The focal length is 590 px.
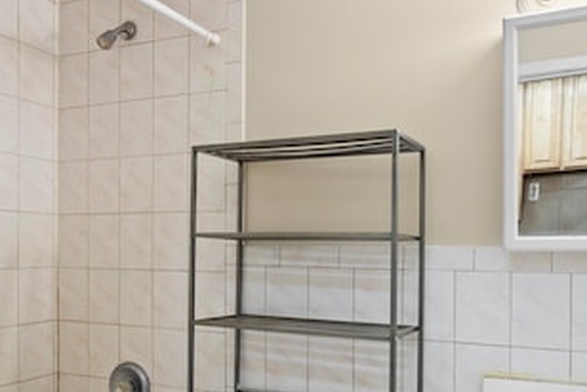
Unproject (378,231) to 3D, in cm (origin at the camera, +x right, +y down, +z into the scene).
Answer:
(25, 11, 170)

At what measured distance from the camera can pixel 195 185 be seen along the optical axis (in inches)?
68.9

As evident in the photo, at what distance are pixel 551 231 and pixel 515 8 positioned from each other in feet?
1.95

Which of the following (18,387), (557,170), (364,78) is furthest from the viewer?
(18,387)

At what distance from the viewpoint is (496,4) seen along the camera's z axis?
63.2 inches

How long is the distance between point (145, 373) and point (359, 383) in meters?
0.78

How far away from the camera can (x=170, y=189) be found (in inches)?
80.2

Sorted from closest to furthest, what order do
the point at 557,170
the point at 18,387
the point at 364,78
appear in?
the point at 557,170 → the point at 364,78 → the point at 18,387

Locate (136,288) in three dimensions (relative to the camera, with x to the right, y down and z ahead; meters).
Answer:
(-0.54, 0.33, 2.07)

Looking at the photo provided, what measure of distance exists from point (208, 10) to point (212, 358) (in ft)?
3.72

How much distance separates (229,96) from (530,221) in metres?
1.02

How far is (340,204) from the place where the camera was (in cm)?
176

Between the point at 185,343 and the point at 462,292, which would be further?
the point at 185,343

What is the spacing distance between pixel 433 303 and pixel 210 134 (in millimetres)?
905

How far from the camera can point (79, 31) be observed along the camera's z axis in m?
2.29

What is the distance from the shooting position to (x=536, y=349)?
144 cm

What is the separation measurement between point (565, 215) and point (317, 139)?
648 millimetres

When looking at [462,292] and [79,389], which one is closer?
[462,292]

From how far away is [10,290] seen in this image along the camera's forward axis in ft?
6.84

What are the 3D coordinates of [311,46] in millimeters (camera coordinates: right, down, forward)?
(63, -442, 1858)

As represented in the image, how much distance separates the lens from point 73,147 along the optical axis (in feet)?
7.42

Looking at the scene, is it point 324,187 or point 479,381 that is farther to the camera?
point 324,187

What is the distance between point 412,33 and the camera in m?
1.71
